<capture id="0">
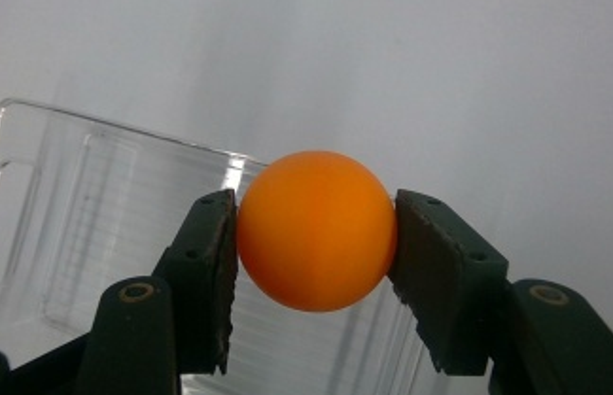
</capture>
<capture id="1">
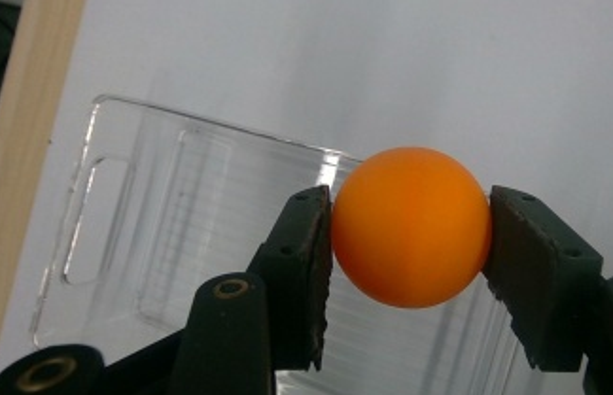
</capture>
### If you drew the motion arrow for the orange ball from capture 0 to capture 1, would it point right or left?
right

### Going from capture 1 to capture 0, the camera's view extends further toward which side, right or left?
right

